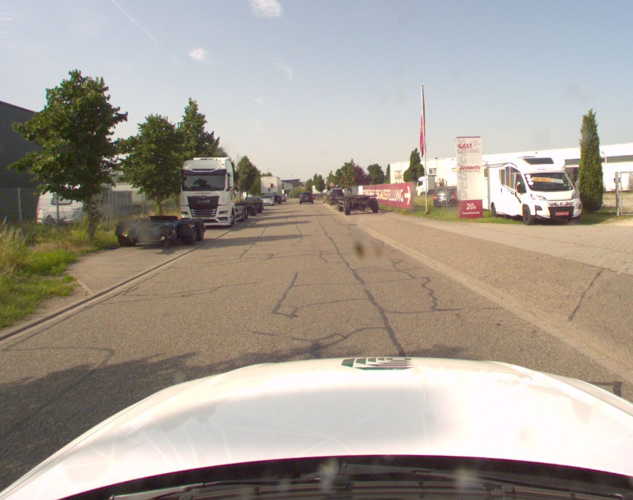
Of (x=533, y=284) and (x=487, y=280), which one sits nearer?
(x=533, y=284)

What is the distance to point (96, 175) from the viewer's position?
15257 millimetres

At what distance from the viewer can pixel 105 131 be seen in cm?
1451

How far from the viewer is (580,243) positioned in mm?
9965

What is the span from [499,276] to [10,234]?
406 inches

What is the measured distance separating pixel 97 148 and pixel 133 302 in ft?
33.7

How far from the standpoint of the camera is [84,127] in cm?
1471

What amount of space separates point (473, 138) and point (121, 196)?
20666 millimetres

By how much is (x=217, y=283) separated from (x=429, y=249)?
5.71m

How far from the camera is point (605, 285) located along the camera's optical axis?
5.91 metres

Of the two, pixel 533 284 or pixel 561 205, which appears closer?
pixel 533 284

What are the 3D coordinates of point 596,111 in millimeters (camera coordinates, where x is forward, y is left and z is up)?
(18009, -13279, 6378)

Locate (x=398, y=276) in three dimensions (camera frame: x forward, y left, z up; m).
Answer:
(8.10, -1.61, -0.48)

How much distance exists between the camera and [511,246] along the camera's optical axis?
1052cm

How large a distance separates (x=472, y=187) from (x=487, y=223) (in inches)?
120

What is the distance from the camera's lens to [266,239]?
54.3 feet

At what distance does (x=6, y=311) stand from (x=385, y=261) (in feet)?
22.3

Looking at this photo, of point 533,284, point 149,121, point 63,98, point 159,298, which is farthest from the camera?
point 149,121

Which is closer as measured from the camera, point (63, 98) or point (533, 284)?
point (533, 284)

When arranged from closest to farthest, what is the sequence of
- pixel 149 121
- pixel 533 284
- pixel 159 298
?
pixel 533 284 → pixel 159 298 → pixel 149 121

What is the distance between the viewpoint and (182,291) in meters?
7.86

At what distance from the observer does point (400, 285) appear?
7265 millimetres

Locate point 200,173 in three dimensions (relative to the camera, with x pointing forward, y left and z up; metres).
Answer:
(22.69, 5.85, 4.00)
